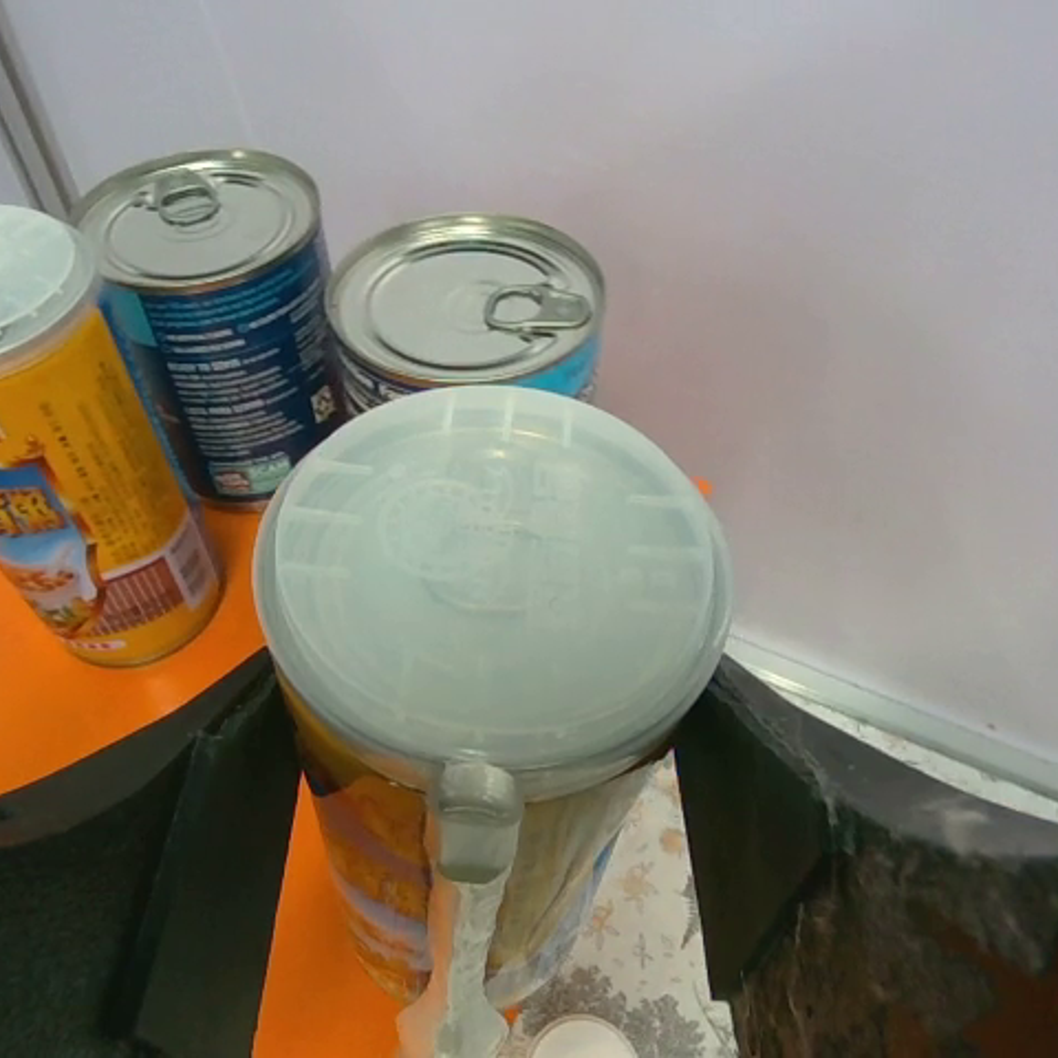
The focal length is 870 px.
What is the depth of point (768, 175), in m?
0.435
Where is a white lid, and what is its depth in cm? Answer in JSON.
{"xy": [494, 578], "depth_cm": 10.9}
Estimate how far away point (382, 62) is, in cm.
49.2
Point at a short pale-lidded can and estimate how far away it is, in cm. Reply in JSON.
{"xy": [455, 298], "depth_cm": 26.0}
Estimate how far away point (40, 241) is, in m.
0.218
